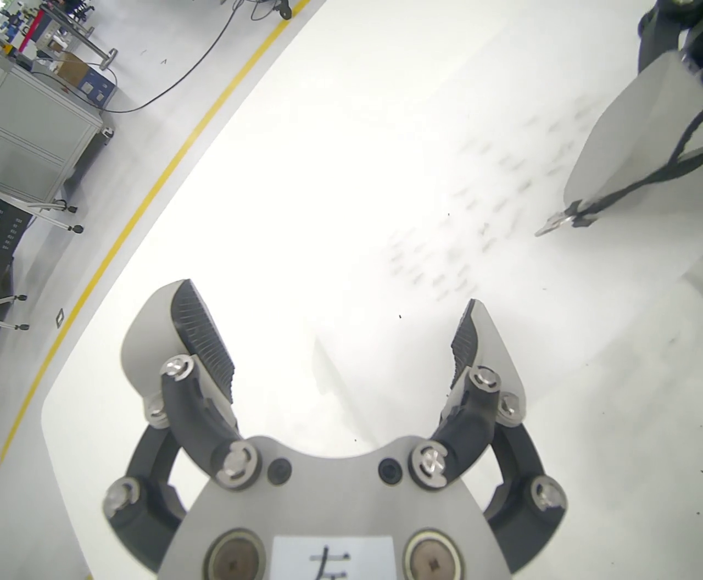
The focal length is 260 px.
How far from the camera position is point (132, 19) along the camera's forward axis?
8.837 feet

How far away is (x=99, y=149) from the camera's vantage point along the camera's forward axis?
209.9cm

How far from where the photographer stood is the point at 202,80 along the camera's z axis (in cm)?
166.4

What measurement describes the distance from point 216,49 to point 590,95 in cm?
240.7

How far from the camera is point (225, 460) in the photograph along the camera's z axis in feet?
0.197

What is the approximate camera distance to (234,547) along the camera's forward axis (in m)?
0.048

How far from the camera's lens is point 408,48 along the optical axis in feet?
0.747

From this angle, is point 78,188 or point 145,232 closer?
point 145,232

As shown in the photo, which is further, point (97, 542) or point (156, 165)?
point (156, 165)

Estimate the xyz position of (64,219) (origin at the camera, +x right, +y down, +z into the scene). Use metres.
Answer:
(-2.339, -0.593, 2.055)

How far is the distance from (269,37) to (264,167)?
1.875 m

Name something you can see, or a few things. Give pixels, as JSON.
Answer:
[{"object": "small metal tag", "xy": [551, 225]}]

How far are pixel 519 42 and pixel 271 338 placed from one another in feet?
1.025

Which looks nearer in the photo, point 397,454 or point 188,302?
point 397,454

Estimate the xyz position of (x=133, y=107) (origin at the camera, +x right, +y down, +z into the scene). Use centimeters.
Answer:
(-171.9, -150.2, 202.1)

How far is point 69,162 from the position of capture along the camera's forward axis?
6.591 ft

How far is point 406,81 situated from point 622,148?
0.207m

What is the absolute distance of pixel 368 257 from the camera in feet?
0.659
